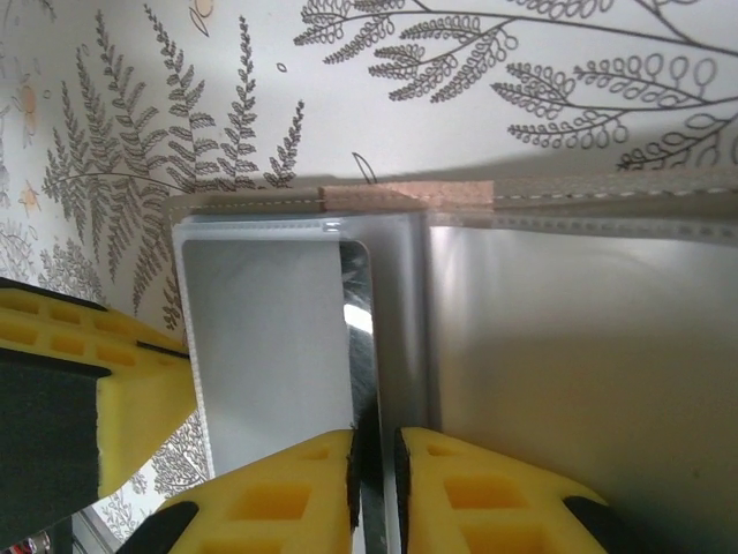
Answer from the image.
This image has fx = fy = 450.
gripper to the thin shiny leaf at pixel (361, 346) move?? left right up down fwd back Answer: left 0.1 in, up 0.9 in and forward 0.2 in
